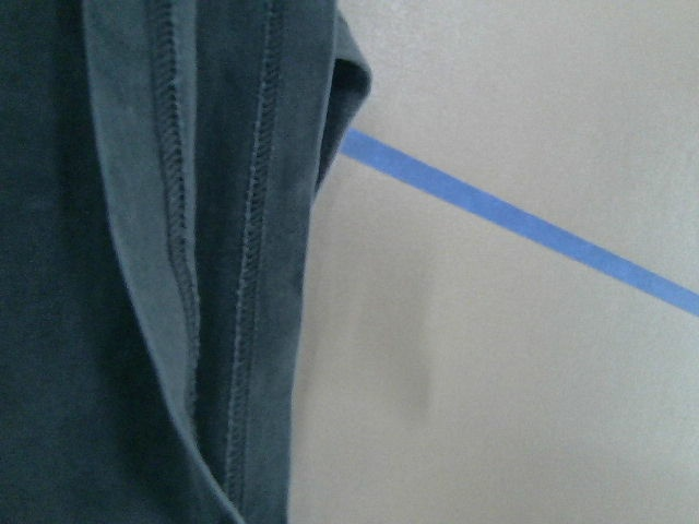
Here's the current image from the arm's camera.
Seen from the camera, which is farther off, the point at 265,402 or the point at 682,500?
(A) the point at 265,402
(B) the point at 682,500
B
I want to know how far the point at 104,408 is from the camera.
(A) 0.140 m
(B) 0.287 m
A
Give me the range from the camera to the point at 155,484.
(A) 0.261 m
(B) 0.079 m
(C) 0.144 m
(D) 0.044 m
C
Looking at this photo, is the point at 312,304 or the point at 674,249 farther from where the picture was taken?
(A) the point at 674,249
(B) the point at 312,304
A
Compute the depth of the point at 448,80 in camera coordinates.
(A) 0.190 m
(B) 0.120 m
A
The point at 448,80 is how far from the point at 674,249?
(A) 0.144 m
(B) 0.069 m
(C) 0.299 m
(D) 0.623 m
A
